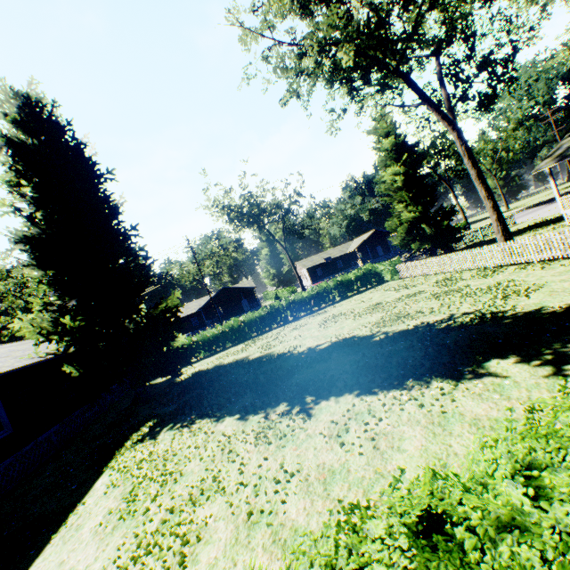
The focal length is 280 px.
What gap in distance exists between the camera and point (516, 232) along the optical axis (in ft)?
87.3

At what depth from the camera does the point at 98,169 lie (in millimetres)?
18156

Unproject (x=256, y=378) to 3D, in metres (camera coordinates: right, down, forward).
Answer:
(-1.30, 4.31, 13.19)

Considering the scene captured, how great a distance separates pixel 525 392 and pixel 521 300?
615 cm

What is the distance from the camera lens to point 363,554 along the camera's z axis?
2.21 m

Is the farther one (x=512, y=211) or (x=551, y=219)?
(x=512, y=211)

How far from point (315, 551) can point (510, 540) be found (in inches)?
50.6

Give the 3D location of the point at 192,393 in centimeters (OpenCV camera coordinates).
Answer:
(-486, 570, 1502)

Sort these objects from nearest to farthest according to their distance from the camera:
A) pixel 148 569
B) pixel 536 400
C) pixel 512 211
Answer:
pixel 536 400 → pixel 148 569 → pixel 512 211

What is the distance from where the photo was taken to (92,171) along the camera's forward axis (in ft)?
58.7

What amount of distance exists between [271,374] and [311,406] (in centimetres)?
481

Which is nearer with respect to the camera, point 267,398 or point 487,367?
point 487,367

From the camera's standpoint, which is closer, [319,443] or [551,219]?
[319,443]

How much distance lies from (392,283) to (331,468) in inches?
864

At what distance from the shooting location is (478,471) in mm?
2299

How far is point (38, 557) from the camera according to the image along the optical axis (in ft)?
21.1

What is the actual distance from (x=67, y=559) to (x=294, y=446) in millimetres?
5220

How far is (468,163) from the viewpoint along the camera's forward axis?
16781 millimetres

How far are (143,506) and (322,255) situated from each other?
61.3 m

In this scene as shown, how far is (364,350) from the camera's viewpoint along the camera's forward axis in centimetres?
1141

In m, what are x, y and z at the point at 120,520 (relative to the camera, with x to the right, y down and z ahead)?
(-3.80, 5.45, 6.59)

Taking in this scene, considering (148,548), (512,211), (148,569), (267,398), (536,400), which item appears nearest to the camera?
(536,400)

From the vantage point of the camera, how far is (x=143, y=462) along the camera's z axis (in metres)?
9.13
